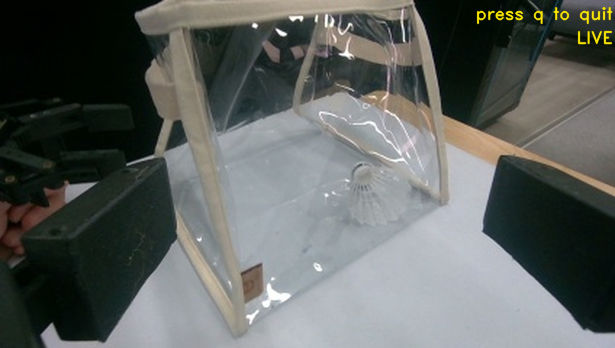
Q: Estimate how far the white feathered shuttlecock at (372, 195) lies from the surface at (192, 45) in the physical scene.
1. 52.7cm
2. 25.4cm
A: 2
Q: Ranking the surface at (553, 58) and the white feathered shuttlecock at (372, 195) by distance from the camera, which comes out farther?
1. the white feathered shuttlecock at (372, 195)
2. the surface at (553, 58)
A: 2
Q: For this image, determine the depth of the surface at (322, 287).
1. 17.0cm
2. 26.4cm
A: 2
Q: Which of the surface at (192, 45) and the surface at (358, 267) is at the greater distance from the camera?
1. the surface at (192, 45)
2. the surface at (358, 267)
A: 2
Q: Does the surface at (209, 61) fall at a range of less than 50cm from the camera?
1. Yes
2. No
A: 1
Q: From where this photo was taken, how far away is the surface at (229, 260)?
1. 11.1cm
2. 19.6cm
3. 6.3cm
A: 2
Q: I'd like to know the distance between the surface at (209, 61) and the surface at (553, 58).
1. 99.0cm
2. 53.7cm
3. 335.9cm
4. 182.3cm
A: 3
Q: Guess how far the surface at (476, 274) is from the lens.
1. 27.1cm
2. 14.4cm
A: 1
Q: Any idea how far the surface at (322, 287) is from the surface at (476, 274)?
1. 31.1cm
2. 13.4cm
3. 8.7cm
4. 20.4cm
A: 2
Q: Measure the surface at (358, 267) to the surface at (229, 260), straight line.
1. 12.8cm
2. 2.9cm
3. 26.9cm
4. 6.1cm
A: 1
